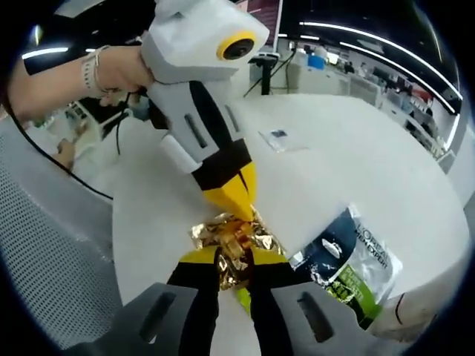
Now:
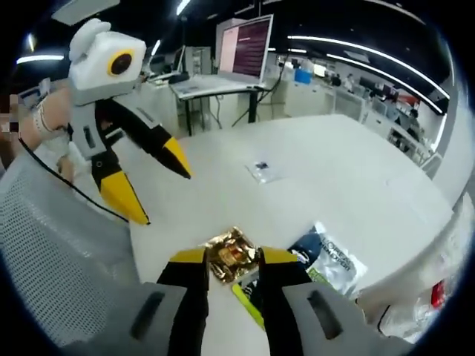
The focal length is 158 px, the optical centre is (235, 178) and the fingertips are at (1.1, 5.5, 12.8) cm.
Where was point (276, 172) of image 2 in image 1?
[296, 142]
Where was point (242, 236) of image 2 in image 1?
[255, 217]
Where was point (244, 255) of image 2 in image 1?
[256, 244]
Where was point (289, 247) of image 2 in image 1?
[319, 234]
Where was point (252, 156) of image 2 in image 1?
[267, 125]
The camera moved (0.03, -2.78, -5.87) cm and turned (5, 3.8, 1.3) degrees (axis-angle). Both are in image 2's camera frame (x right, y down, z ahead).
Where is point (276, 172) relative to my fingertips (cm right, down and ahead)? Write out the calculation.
Match in image 1: (296, 142)
Lens distortion: too large to triangulate
Depth by eye: about 31.1 cm
Right of the camera: about 8.4 cm
Down from the camera: about -1.3 cm
Offset = (right, down, depth) - fingertips = (8.4, -1.3, 31.1) - (1.1, 5.5, 12.8) = (7.3, -6.8, 18.3) cm
Would the fingertips close on that exact spot? no
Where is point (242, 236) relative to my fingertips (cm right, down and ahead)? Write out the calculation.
Match in image 1: (255, 217)
Lens distortion: small
Without the rotation = (255, 217) rotated by (-5, -3.8, -1.3) degrees = (246, 231)
Shift in y = 231 - 236 = -5 px, too small to triangulate
Depth by eye: about 20.4 cm
Right of the camera: about 1.0 cm
Down from the camera: about 7.8 cm
Offset = (right, down, depth) - fingertips = (1.0, 7.8, 20.4) - (1.1, 5.5, 12.8) = (-0.1, 2.3, 7.6) cm
Would the fingertips close on that exact spot? no
